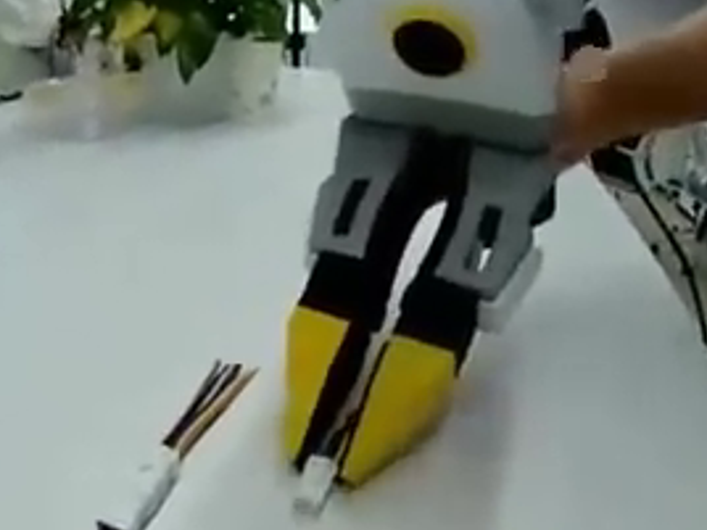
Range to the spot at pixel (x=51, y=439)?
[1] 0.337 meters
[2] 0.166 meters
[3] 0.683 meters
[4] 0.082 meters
[2]

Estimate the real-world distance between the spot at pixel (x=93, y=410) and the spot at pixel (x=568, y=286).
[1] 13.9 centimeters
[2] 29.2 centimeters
[2]

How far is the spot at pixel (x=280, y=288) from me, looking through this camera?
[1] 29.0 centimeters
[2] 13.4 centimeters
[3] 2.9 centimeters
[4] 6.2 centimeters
[1]

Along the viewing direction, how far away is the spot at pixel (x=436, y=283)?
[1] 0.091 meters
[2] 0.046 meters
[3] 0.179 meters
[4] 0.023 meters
[3]

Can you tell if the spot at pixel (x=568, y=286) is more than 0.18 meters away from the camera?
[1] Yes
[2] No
[1]

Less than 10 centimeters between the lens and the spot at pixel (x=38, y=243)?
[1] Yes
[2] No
[2]

